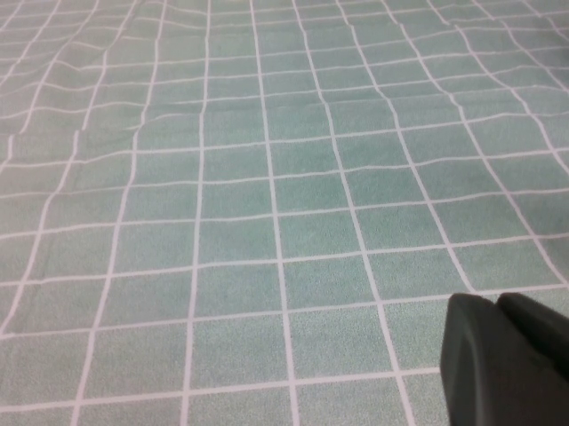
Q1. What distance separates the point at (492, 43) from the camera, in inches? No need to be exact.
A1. 19 inches from the camera.

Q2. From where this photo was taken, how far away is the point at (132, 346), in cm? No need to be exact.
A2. The point at (132, 346) sits about 26 centimetres away.

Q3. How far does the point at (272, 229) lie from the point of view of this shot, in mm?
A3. Maybe 321 millimetres.

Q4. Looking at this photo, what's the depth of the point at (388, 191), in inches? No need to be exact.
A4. The camera is 13 inches from the point at (388, 191).

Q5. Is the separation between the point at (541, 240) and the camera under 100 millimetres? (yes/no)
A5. no

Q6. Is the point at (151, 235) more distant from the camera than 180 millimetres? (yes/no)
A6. yes

